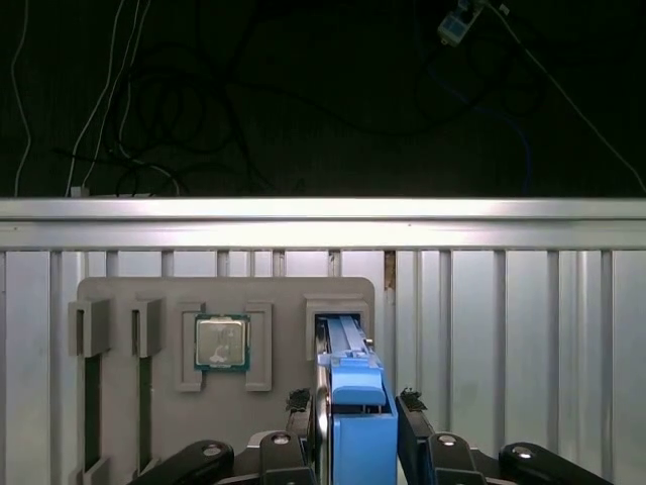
checking depth order, the disk at pixel (361,437) or the grey holder at pixel (274,409) nearer the camera? -> disk
Report the depth value at the surface at (260,381). Give it in centimetres. -> 26.9
Estimate depth: the surface at (42,163). Give it in centimetres. -> 112.4
